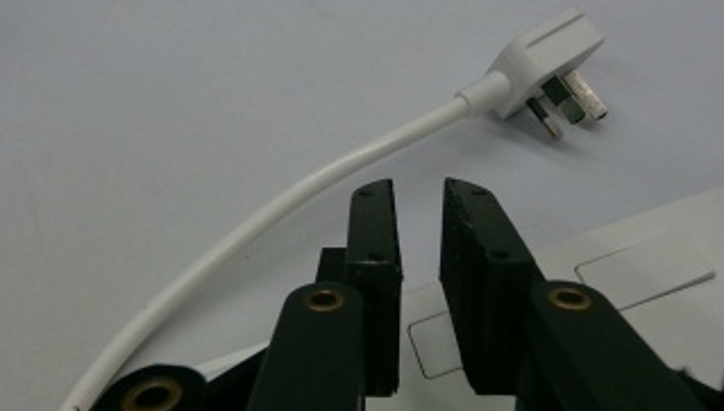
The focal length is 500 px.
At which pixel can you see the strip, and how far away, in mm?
(691,246), 119 mm

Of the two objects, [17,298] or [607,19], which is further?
[607,19]

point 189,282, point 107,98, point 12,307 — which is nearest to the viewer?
point 189,282

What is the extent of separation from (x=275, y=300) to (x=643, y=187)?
4.92 inches

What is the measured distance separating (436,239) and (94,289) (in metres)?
0.117

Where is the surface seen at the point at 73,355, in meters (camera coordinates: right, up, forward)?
(-0.090, -0.047, 0.158)

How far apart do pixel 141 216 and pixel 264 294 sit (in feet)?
0.207

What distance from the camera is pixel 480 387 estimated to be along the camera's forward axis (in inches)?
3.12

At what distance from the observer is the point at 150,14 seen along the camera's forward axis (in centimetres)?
27.4

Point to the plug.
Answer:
(548, 62)

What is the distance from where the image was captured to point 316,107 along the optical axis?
207mm

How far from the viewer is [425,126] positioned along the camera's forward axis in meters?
0.160

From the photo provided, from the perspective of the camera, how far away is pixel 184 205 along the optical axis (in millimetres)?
186

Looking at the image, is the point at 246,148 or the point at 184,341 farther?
the point at 246,148

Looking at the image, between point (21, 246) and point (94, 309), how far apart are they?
0.159 feet

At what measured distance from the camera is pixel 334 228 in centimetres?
16.9

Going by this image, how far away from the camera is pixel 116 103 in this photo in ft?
0.758

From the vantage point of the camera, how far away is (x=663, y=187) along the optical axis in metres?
0.158

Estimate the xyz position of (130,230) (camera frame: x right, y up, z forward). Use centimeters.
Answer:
(-8.5, -0.9, 18.4)
